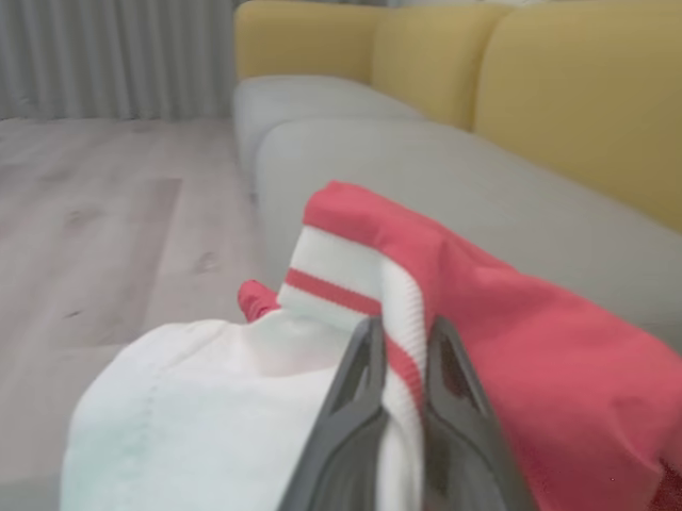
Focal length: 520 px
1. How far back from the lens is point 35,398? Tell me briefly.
The camera is 91 cm from point 35,398.
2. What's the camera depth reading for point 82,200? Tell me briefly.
The camera is 187 cm from point 82,200.
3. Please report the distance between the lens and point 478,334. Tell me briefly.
Somewhere near 11 cm.
